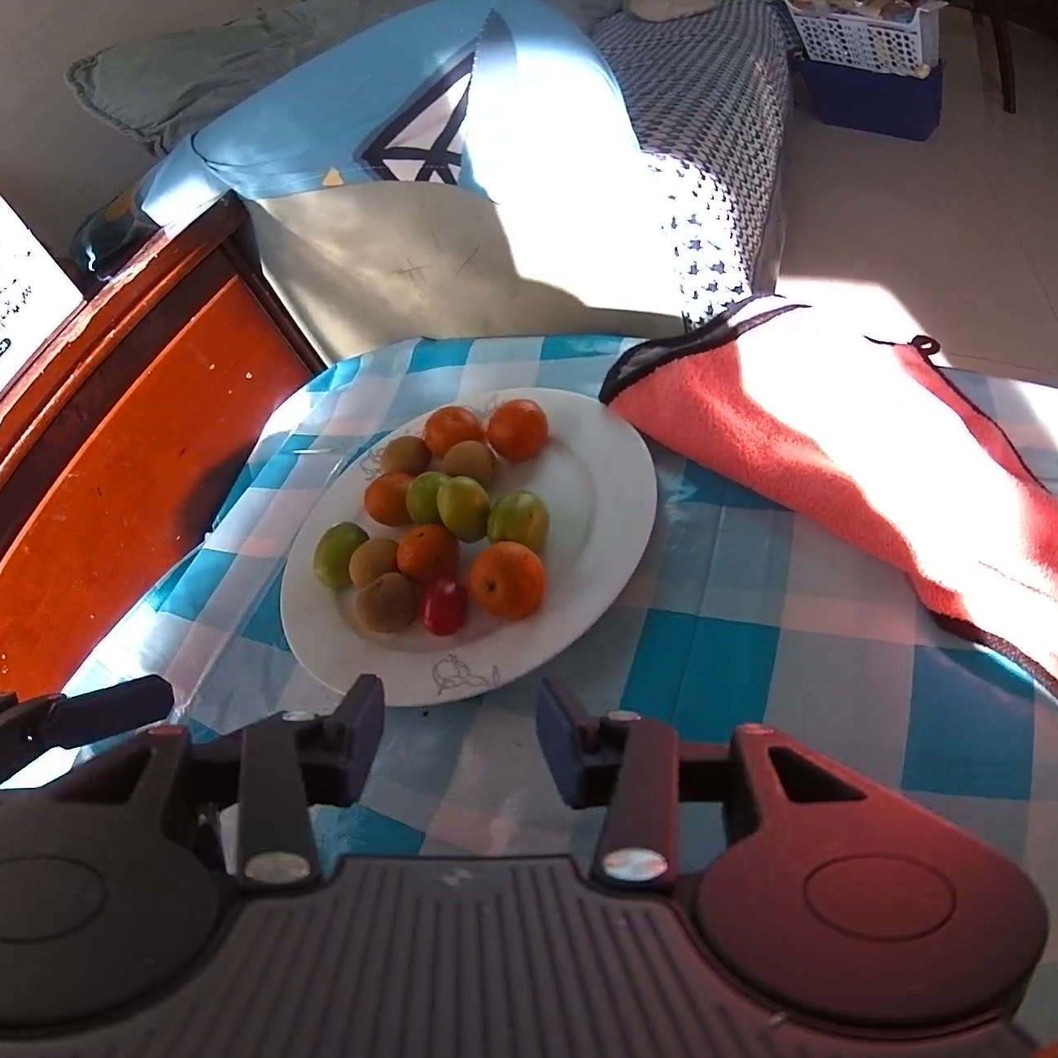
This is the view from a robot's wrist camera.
which way does the coral towel at pixel (x=845, y=427) need to move to get to the white plate at pixel (x=596, y=483)? left or right?

Left.

The coral towel at pixel (x=845, y=427) is the destination. Which way should the orange at pixel (x=505, y=582) be pushed: left or right?

Right.

Is the width of the orange at pixel (x=505, y=582) over 0.7 inches? Yes or no?

Yes.

